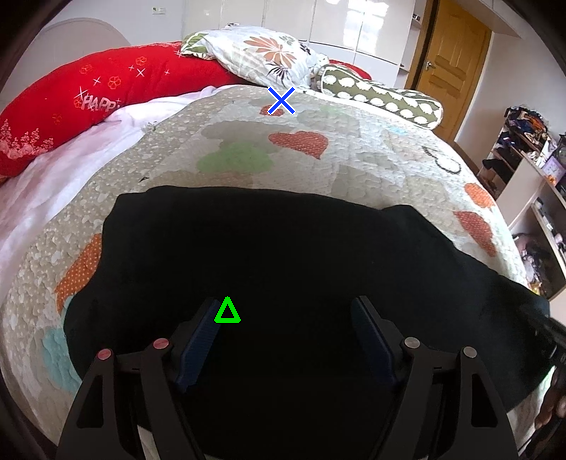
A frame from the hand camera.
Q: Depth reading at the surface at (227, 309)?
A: 0.121m
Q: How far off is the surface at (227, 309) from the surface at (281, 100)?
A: 0.508m
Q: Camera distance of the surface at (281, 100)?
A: 0.451m
